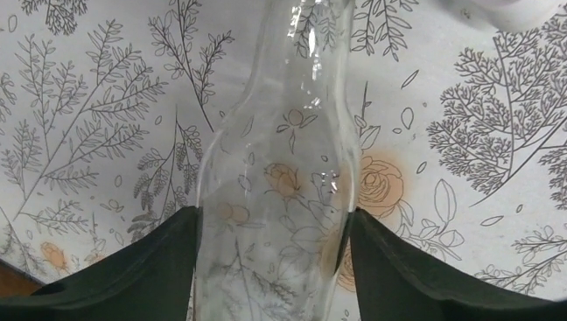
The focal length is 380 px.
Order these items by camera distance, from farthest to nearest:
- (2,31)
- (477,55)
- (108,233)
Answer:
(108,233) > (2,31) > (477,55)

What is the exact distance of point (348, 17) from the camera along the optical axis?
0.14 m

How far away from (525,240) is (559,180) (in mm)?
29

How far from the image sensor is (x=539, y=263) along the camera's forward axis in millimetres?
158

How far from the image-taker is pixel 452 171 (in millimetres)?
152

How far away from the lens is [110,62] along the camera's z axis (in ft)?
0.57

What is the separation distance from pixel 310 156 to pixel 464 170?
62mm

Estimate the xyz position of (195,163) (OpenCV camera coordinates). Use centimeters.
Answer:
(-4.3, 0.1, 18.3)

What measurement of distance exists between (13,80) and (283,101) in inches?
5.81

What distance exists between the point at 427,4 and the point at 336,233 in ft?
0.31

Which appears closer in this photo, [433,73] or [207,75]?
[433,73]

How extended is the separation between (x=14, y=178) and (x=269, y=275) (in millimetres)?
173

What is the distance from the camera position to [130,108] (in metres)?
0.18

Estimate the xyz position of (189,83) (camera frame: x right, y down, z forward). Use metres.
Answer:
(-0.042, -0.034, 0.167)

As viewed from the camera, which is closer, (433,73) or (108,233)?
(433,73)

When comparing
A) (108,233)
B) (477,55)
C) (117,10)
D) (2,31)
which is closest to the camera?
(477,55)

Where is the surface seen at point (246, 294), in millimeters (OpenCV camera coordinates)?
(-16, 57, 158)

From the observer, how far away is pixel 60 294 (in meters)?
0.07

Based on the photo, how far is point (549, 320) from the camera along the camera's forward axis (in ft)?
0.14

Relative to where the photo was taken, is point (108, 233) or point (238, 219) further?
point (108, 233)

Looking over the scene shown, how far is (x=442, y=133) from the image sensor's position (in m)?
0.15

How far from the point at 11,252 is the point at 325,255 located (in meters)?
0.22

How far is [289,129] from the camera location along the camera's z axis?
0.15m
